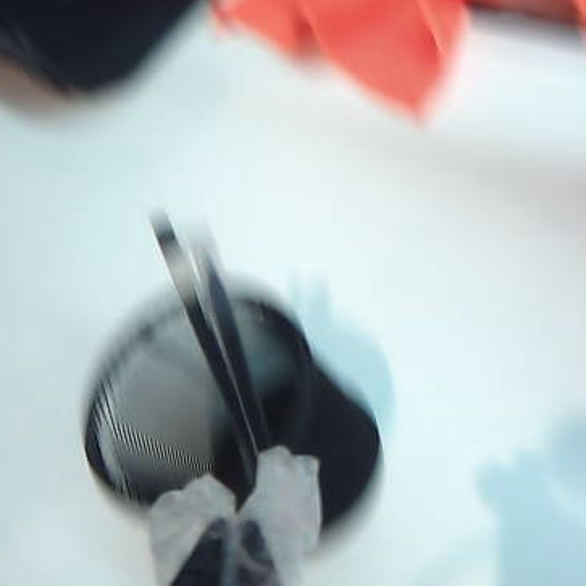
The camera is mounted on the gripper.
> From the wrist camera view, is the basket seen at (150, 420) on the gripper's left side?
yes
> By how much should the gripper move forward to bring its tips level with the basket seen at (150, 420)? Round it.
14 cm
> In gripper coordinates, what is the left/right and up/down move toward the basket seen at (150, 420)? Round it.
left: 5 cm / down: 12 cm
